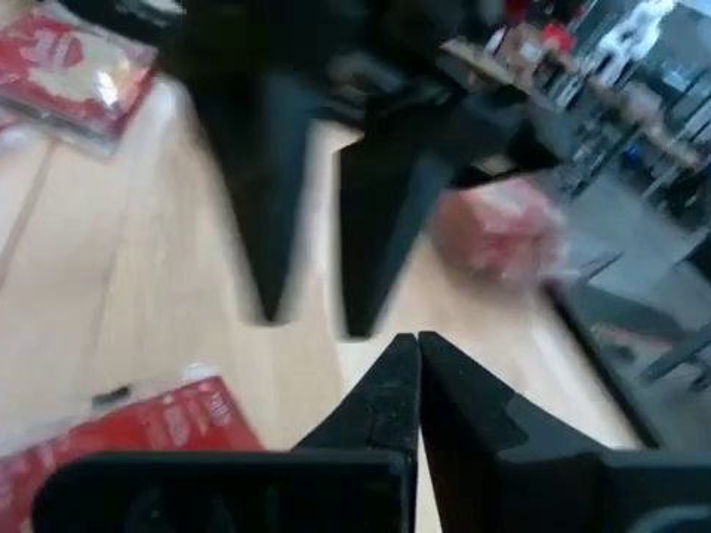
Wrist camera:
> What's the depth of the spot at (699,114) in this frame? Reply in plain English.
From the lens, the spot at (699,114) is about 490.1 cm away.
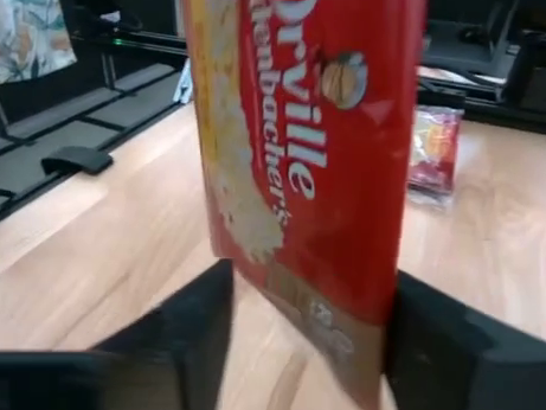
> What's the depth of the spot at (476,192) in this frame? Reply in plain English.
From the lens, the spot at (476,192) is about 31.5 cm away.
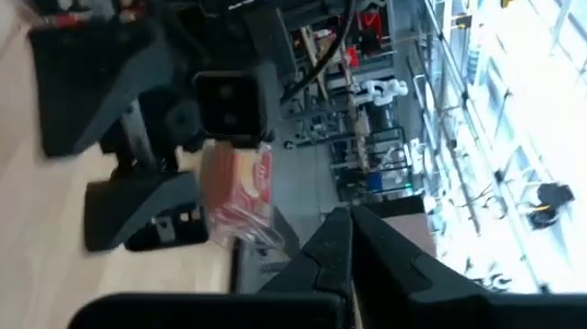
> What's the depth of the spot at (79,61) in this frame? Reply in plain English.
From the lens, the spot at (79,61) is about 16.7 cm away.
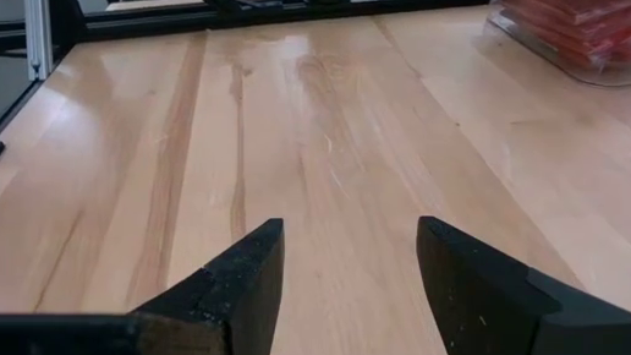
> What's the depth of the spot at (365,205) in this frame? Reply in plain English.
From the lens, the spot at (365,205) is about 27.7 cm away.
